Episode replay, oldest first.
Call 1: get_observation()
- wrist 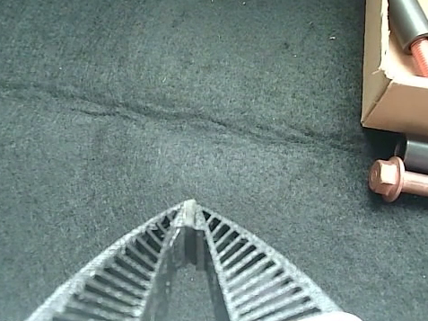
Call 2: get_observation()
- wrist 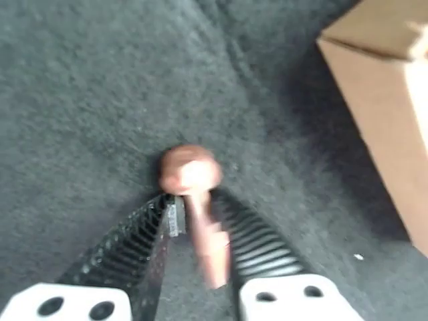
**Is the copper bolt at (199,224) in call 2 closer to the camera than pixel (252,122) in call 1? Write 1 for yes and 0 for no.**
1

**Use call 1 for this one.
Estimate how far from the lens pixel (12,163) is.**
7.1 inches

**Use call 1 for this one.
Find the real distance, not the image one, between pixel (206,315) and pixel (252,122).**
3.4 inches

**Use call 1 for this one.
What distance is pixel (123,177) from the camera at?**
7.1 inches

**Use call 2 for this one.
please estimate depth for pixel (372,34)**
3.4 inches

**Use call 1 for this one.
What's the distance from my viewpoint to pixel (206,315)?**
6.3 inches

